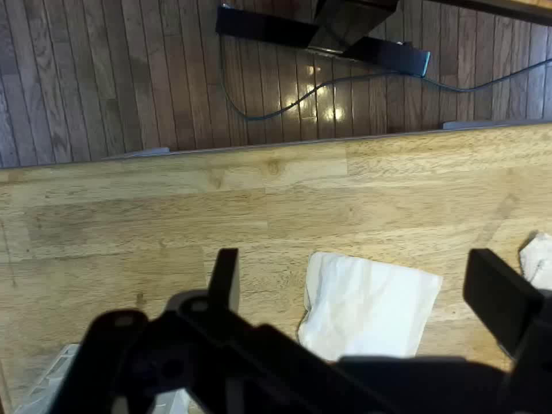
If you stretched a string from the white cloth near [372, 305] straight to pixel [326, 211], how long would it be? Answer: ~0.13 m
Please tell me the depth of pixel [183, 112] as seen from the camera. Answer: ~1.35 m
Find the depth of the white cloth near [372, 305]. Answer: ~0.52 m
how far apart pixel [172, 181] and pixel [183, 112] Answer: ~0.92 m
